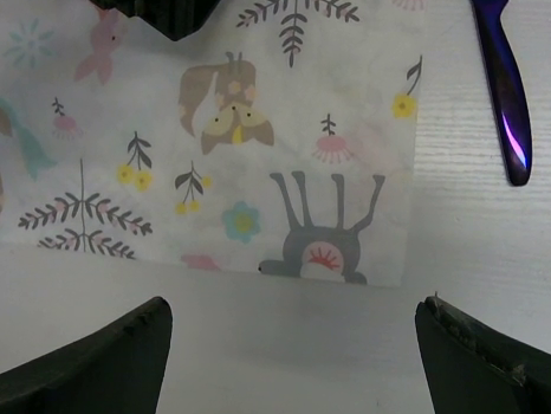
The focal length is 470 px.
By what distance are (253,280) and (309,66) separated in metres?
0.14

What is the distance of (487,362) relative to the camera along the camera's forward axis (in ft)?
0.29

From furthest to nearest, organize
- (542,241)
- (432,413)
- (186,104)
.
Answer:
(186,104), (432,413), (542,241)

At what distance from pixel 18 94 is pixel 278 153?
20.0cm

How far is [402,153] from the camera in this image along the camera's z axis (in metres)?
0.27

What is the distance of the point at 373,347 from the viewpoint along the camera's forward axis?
0.29 meters

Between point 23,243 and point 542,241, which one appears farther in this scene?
point 23,243

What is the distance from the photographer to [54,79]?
0.34 meters

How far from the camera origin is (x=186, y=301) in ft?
1.06

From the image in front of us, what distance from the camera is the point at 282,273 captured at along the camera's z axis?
0.984 feet

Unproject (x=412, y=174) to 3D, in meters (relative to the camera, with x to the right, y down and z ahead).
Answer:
(0.081, -0.019, 0.272)

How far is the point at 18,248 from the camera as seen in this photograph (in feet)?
1.18

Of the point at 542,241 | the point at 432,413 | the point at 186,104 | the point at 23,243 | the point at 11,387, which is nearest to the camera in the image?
the point at 11,387

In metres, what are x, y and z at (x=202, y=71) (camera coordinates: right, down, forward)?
(-0.046, -0.086, 0.305)

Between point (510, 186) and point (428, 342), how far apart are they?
0.529ft

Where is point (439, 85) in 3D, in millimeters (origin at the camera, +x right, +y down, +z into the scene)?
(94, -69, 265)

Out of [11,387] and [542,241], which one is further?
[542,241]

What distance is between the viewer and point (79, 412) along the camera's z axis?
86mm

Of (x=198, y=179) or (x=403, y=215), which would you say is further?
(x=198, y=179)

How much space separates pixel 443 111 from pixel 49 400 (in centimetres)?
24.7

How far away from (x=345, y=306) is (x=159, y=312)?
17.7cm

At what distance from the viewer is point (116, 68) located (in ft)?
1.06
